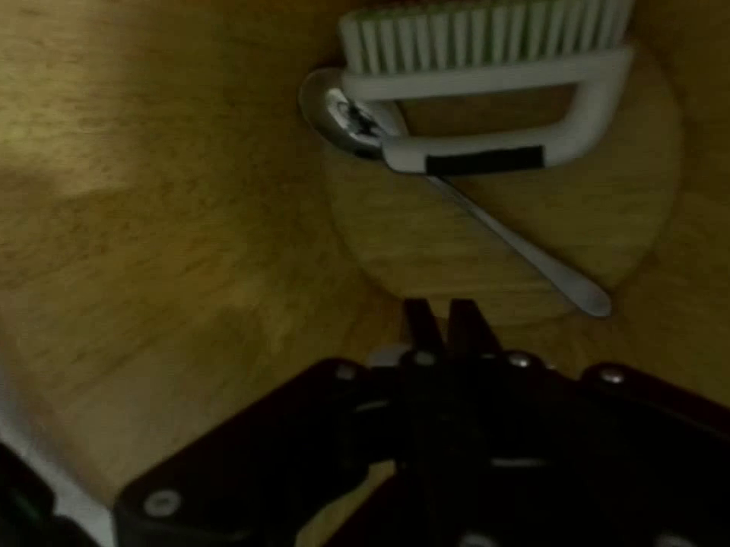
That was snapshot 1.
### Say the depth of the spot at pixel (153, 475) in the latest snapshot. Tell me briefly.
Maybe 8.7 cm.

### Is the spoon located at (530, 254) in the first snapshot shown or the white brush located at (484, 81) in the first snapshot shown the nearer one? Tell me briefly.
The white brush is in front.

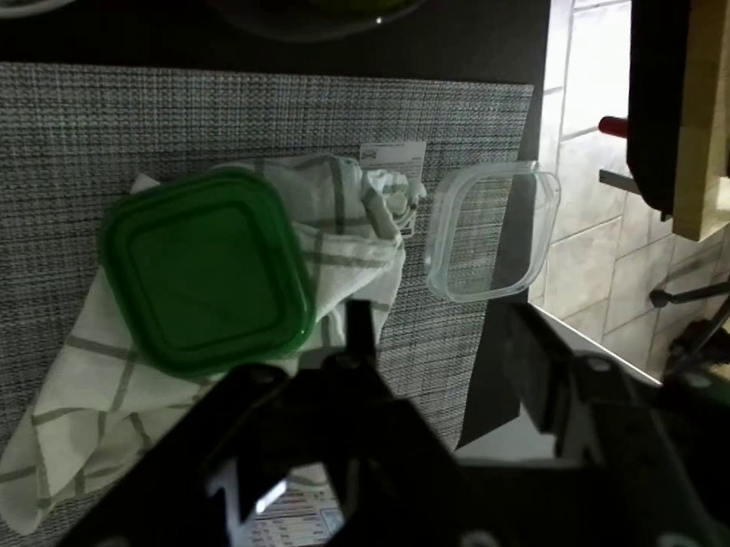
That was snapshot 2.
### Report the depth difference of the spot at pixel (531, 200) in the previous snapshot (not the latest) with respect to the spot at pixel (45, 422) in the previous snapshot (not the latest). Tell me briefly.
Looks like 6.6 cm.

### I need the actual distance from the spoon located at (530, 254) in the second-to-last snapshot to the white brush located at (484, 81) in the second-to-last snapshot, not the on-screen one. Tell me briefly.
Roughly 9.4 cm.

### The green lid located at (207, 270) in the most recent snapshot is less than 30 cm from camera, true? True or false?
true

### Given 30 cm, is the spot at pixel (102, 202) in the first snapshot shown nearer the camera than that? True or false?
true

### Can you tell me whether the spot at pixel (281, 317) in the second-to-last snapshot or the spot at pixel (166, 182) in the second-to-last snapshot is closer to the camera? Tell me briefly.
Pretty sure it's the spot at pixel (166, 182) in the second-to-last snapshot.

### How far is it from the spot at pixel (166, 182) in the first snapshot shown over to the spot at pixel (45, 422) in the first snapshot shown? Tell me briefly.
Roughly 9.7 cm.

